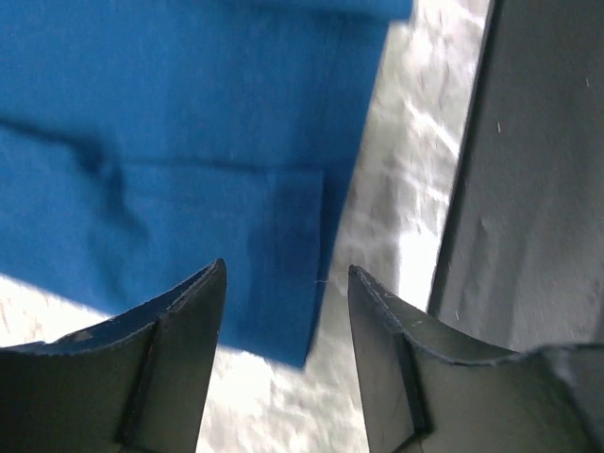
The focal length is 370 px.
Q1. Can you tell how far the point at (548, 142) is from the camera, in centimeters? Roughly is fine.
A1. 15 cm

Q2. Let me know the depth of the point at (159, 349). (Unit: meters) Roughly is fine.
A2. 0.08 m

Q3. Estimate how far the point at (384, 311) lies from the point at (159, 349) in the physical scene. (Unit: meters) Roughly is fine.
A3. 0.05 m

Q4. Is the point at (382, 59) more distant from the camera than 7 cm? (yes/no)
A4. Yes

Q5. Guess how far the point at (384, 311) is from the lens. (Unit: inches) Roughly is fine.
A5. 4 in

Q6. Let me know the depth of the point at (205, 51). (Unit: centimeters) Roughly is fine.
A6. 17 cm

